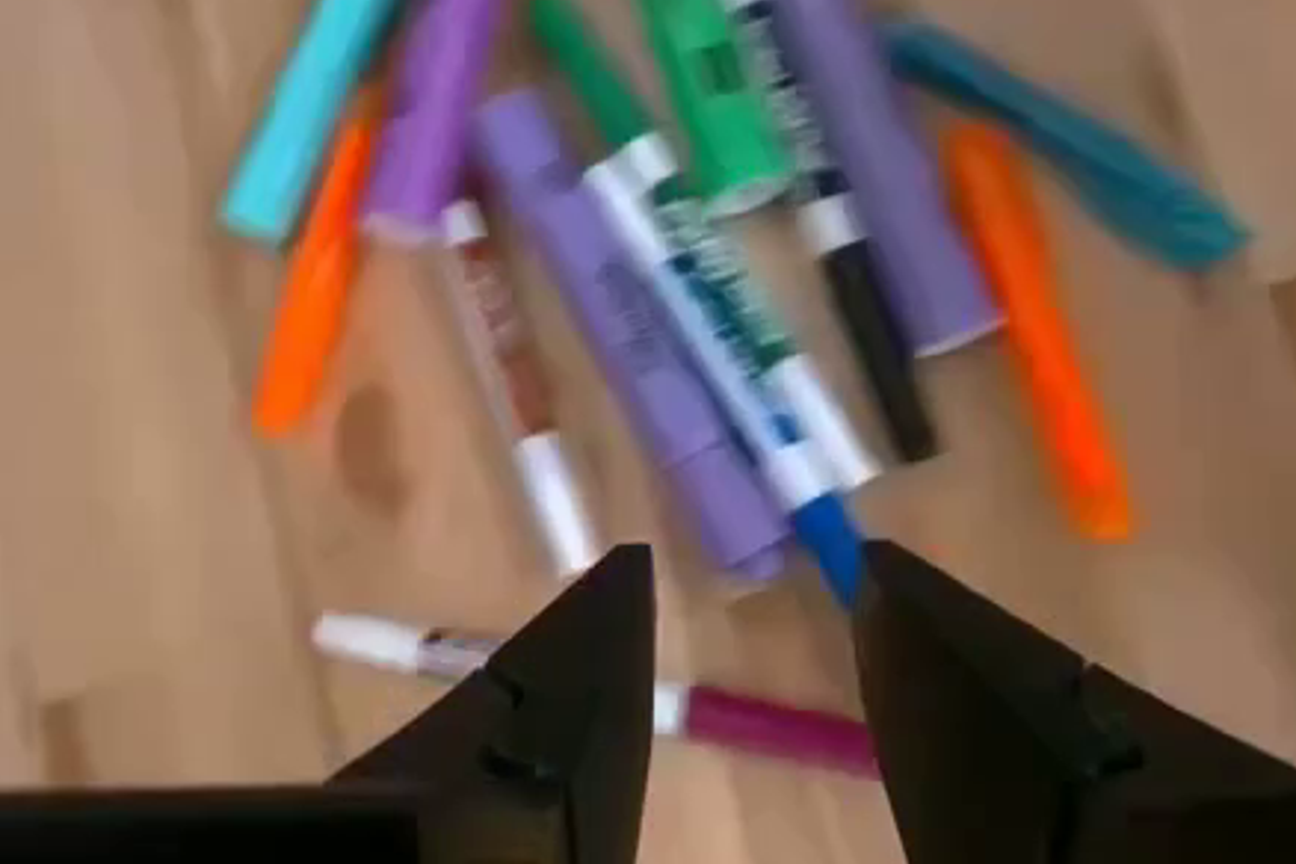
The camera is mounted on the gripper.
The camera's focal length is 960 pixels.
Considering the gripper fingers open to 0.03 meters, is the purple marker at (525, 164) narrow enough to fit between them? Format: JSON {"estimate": true}
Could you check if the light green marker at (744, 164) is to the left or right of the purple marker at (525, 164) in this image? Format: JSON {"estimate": "right"}
